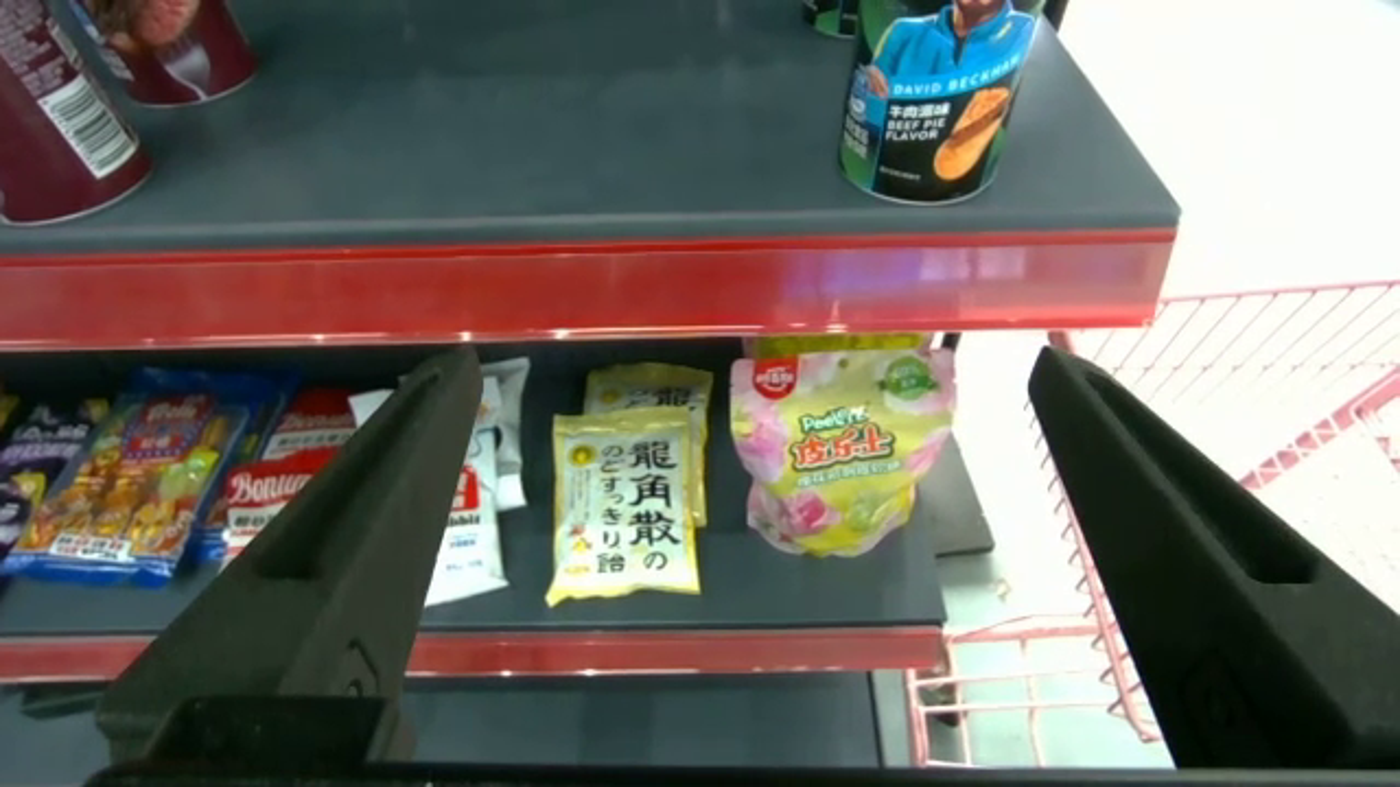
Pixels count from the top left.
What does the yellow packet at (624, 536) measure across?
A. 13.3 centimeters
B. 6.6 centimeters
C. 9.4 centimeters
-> A
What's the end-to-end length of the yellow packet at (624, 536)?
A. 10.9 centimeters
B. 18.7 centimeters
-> B
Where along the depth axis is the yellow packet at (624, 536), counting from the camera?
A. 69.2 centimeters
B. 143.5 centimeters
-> A
